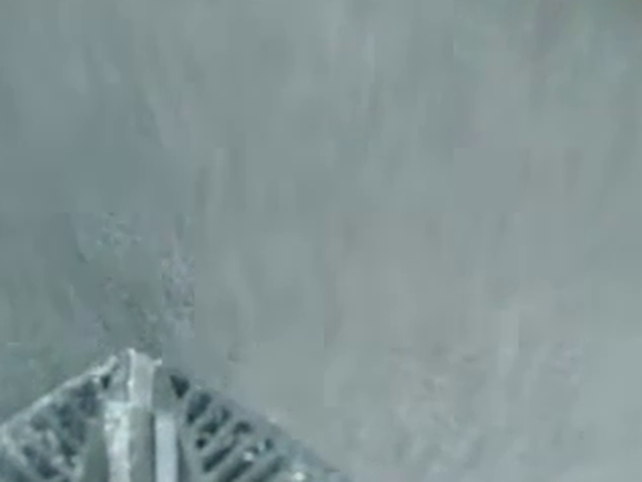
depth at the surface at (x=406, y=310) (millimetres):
162
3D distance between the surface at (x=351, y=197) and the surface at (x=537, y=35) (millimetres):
40
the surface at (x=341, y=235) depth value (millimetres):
159
